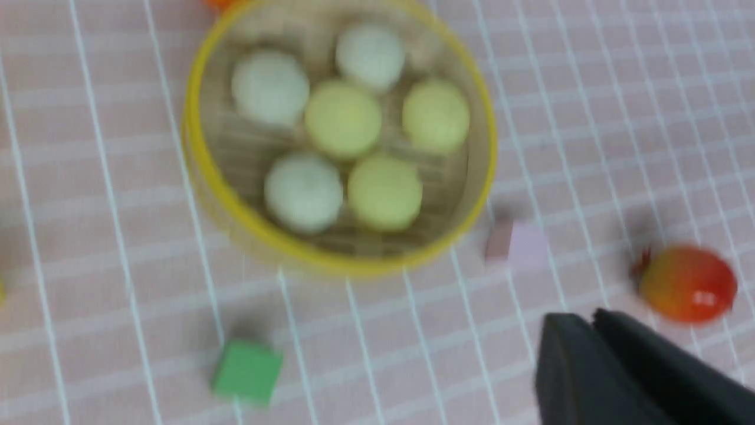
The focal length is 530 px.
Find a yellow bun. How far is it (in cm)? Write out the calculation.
Position in the image: (384, 189)
Edge pixels: (347, 185), (421, 202)
Size in pixels = sqrt((421 - 347)^2 + (202 - 185)^2) = 76 px
Actual size: about 5.0 cm
Depth = focal length * actual size / size in pixels = 530 * 5.0 / 76 = 34.9 cm
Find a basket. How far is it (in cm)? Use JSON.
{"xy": [232, 148], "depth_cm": 34.2}
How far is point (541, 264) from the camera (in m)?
0.45
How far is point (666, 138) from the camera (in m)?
0.53
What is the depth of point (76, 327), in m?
0.32
